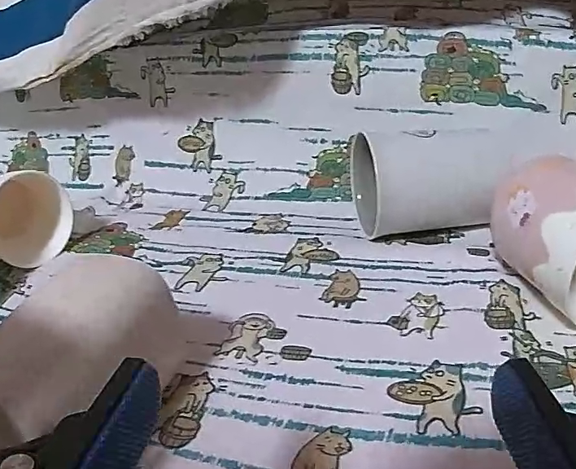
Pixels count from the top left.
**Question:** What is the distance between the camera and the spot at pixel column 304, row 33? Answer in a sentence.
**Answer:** It's 42.3 cm away.

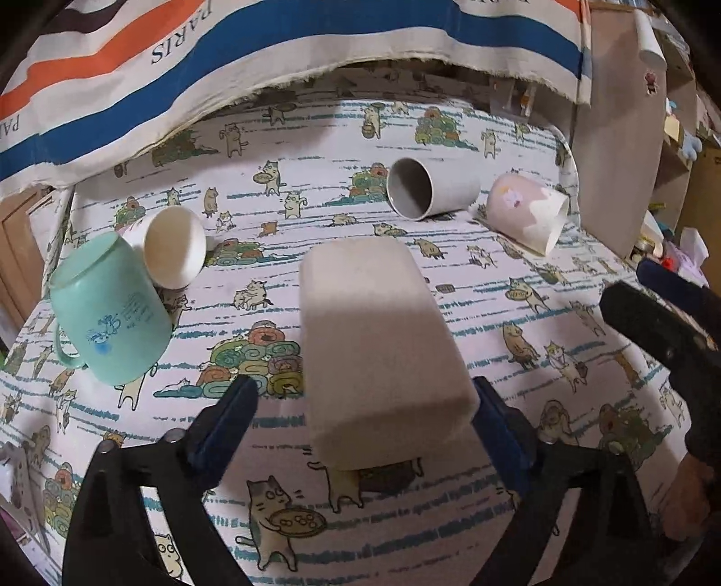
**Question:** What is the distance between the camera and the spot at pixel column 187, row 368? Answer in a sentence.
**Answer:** It's 16.2 cm away.

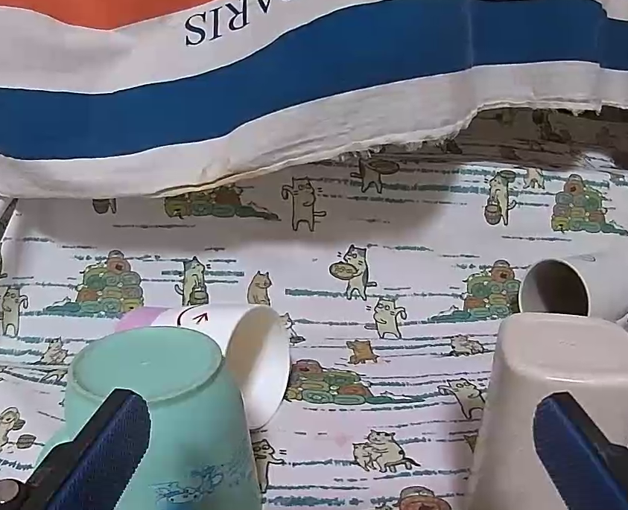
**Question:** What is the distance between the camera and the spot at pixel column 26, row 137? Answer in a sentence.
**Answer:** It's 33.7 cm away.

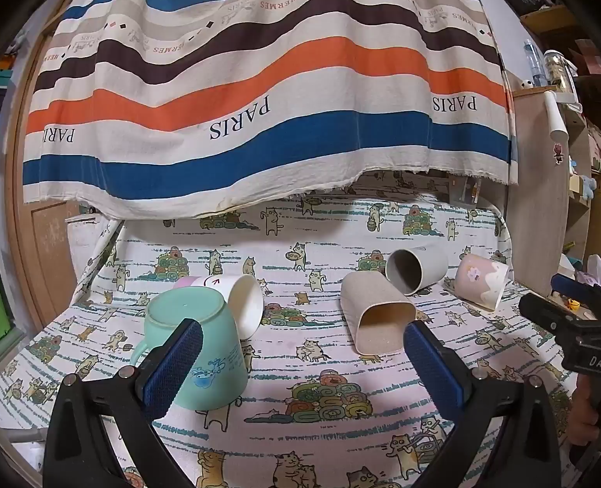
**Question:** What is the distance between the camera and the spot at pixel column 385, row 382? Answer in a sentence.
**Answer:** It's 19.8 cm away.

